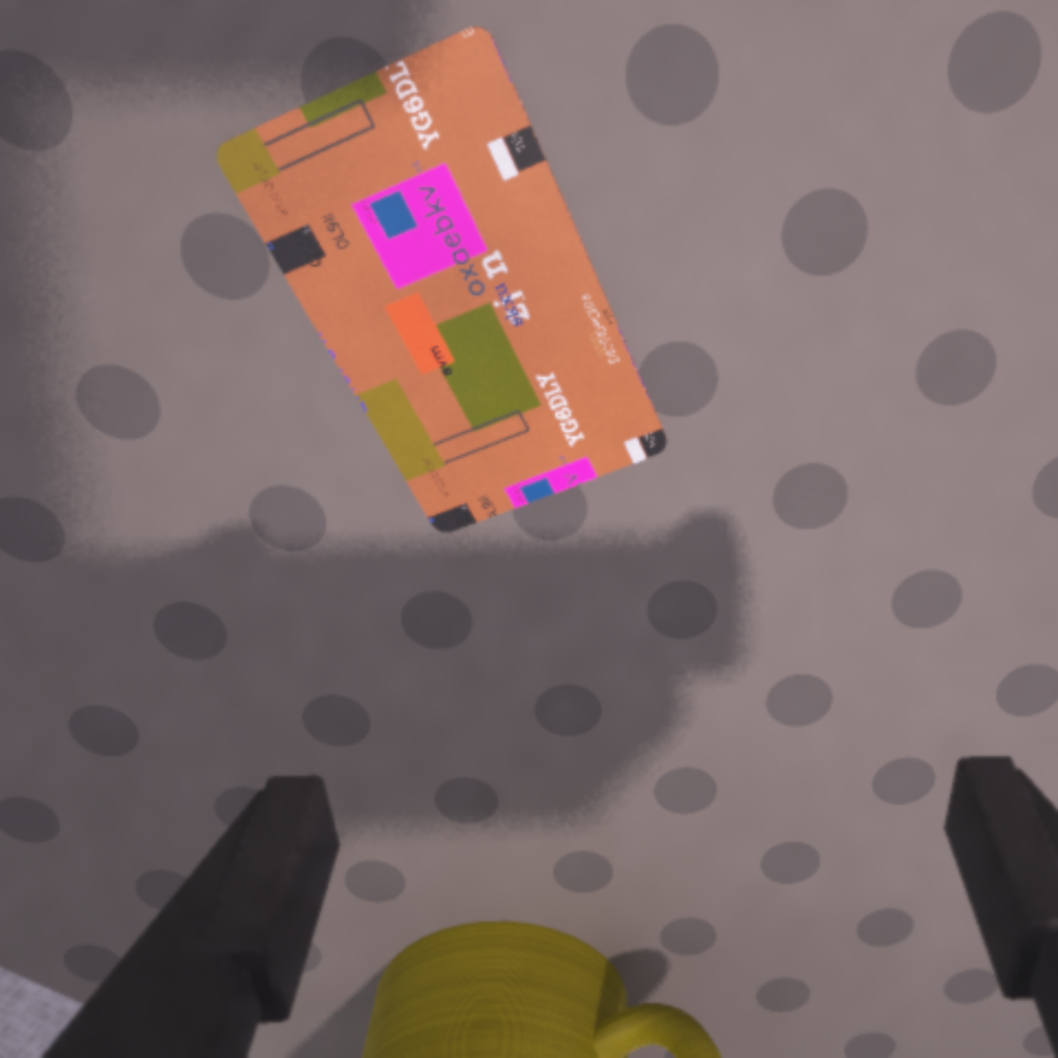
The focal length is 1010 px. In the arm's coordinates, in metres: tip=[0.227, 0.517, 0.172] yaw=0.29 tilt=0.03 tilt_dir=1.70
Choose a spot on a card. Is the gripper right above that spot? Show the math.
Card: at (448, 281)
Spot straight below the gripper: (630, 454)
Offset right in the picture: about -0.034 m
Offset up in the picture: about 0.037 m
Picture right, in the arm's axes = (cos(yaw), sin(yaw)) = (cos(0.29), sin(0.29)) = (0.958, 0.286)
Picture up, in the arm's axes = (-sin(yaw), cos(yaw)) = (-0.286, 0.958)
Move = offset right * picture right + offset up * picture up = -0.034 * (0.958, 0.286) + 0.037 * (-0.286, 0.958) = (-0.043, 0.026) m
New position = tip + move = (0.227, 0.517) + (-0.043, 0.026) = (0.184, 0.543) m
Length of the move = sqrt((-0.043)^2 + 0.026^2) = 0.050 m
Lined up (within 0.02 m)? 0.050 >= 0.02, so no
